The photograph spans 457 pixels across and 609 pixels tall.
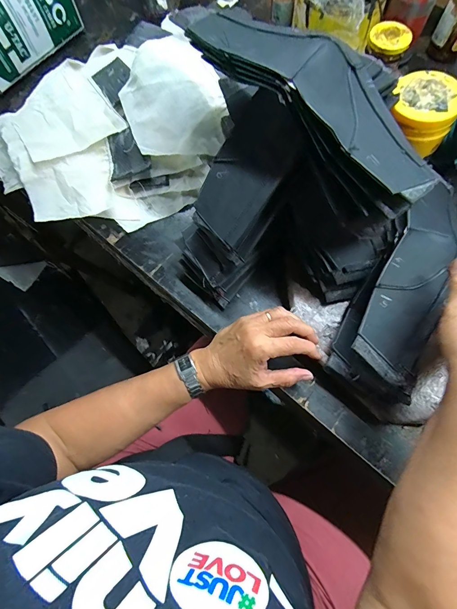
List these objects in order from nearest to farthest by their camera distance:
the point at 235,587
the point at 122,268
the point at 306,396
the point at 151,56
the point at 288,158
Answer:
1. the point at 235,587
2. the point at 288,158
3. the point at 306,396
4. the point at 151,56
5. the point at 122,268

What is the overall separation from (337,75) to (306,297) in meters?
0.238

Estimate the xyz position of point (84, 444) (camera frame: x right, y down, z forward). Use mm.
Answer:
(-163, 159, 353)

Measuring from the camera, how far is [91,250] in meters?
1.548

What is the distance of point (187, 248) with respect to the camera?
0.417 meters

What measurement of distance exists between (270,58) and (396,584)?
1.546 feet

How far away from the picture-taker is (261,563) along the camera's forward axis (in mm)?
249

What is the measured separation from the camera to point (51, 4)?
0.565m

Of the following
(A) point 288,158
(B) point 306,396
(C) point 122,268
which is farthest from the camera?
(C) point 122,268

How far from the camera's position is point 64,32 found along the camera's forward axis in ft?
2.030

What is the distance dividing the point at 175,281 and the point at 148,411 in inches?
7.08

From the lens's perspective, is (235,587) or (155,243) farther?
(155,243)

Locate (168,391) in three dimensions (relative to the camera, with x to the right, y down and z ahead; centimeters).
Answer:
(-7.1, 10.4, 37.3)

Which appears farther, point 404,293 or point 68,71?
point 68,71

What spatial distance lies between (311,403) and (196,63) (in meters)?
0.525

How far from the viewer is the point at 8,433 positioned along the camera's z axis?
1.054ft

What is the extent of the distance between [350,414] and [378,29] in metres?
0.541

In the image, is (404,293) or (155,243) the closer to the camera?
(404,293)

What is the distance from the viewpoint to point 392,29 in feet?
1.473

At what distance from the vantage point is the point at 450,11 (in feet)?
1.677

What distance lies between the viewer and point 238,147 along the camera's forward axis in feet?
1.181

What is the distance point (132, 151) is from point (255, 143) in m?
0.224

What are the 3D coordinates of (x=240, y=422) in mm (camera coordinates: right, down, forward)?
(42, 396, 1049)
